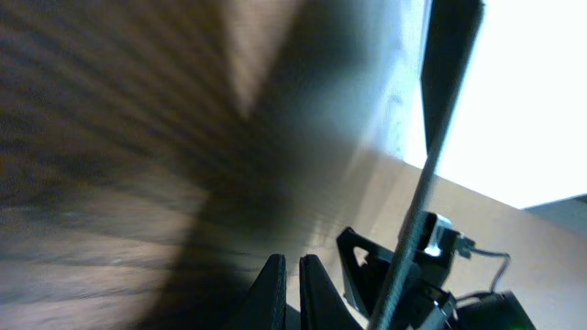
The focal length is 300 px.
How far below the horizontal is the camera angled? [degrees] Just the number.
22

